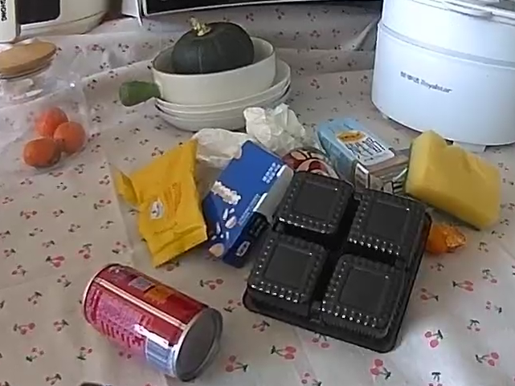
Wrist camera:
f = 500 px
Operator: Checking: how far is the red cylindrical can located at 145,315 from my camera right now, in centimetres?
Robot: 28.6 centimetres, roughly.
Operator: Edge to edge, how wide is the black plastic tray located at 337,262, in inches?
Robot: That'd be about 4.3 inches.
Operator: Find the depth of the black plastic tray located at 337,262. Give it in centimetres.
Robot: Somewhere near 34.7 centimetres.
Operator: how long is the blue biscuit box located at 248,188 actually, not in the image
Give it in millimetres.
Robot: That's around 91 millimetres.
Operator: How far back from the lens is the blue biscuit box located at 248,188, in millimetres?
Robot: I'd estimate 382 millimetres.
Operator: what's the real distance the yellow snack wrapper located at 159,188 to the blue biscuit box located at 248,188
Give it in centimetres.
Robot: My estimate is 10.2 centimetres.
